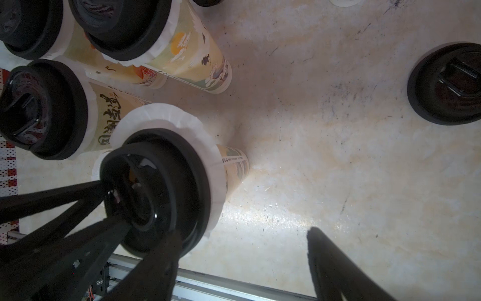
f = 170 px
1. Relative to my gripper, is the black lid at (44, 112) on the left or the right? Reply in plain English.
It's left for the black lid at (44, 112).
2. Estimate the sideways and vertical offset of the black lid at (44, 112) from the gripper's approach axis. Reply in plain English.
The gripper should go 7.0 inches to the left and 1.9 inches up.
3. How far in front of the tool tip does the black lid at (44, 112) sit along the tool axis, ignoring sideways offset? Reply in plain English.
About 3.3 inches, forward only.
